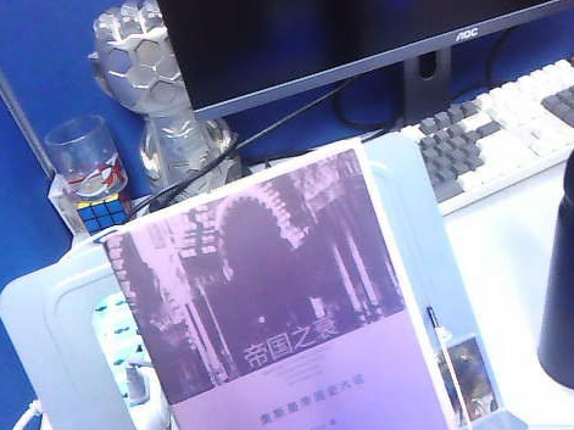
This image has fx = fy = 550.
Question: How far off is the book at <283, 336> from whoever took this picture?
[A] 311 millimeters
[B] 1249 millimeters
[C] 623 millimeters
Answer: [A]

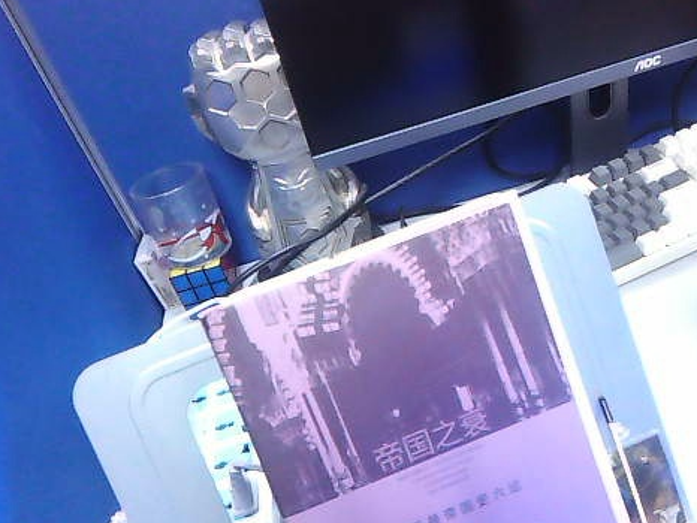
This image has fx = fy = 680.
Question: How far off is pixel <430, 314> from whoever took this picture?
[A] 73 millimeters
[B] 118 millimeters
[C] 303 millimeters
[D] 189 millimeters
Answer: [C]

